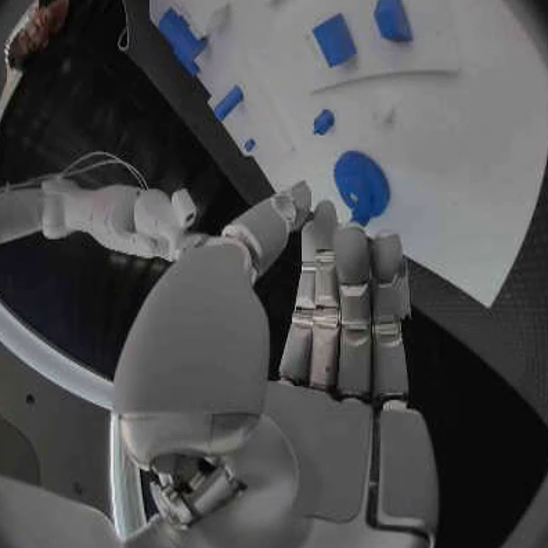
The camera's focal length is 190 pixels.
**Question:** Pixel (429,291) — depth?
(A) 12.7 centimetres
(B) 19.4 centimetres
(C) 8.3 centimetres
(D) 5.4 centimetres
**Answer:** B

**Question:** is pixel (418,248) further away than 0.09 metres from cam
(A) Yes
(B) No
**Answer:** A

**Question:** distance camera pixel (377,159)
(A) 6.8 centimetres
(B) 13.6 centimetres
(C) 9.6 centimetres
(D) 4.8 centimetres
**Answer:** B

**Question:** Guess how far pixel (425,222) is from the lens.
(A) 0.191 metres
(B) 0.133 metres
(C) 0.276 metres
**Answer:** B

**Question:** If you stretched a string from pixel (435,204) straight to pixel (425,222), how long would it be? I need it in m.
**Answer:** 0.023 metres

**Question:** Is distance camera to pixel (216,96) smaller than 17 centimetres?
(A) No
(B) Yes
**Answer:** A

